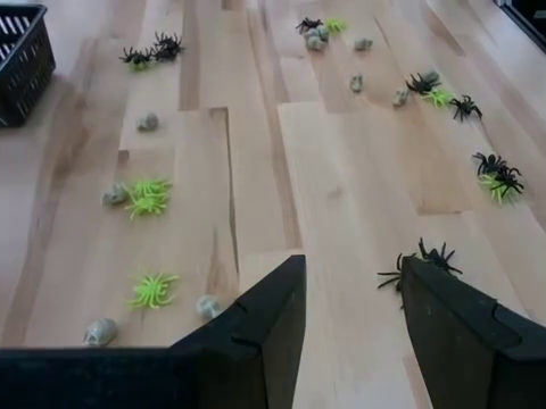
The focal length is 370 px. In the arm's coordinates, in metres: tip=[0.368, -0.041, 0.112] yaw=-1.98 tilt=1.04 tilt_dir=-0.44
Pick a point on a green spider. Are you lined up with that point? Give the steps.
Green spider: at (152, 288)
Where the gripper would land if lowered straight down: (329, 380)
Error right in the image ≈ -0.107 m
Error up in the image ≈ 0.048 m
Image right, in the arm's axes = (cos(yaw), sin(yaw)) = (cos(-1.98), sin(-1.98)) = (-0.398, -0.917)
Image up, in the arm's axes = (-sin(yaw), cos(yaw)) = (0.917, -0.398)
Move = error right · image right + error up · image up = -0.107 · (-0.398, -0.917) + 0.048 · (0.917, -0.398) = (0.087, 0.079) m
New position = tip + move = (0.368, -0.041) + (0.087, 0.079) = (0.455, 0.038) m
Distance to move = √(0.087² + 0.079²) = 0.118 m
Lined up (within 0.02 m)? 0.118 ≥ 0.02, so no
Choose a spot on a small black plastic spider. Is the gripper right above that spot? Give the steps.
Small black plastic spider: at (466, 107)
Where the gripper would land if lowered straight down: (329, 380)
Error right in the image ≈ 0.131 m
Error up in the image ≈ 0.240 m
Image right, in the arm's axes = (cos(yaw), sin(yaw)) = (cos(-1.98), sin(-1.98)) = (-0.398, -0.917)
Image up, in the arm's axes = (-sin(yaw), cos(yaw)) = (0.917, -0.398)
Move = error right · image right + error up · image up = 0.131 · (-0.398, -0.917) + 0.240 · (0.917, -0.398) = (0.168, -0.216) m
New position = tip + move = (0.368, -0.041) + (0.168, -0.216) = (0.536, -0.257) m
Distance to move = √(0.168² + (-0.216)²) = 0.274 m
Lined up (within 0.02 m)? 0.274 ≥ 0.02, so no
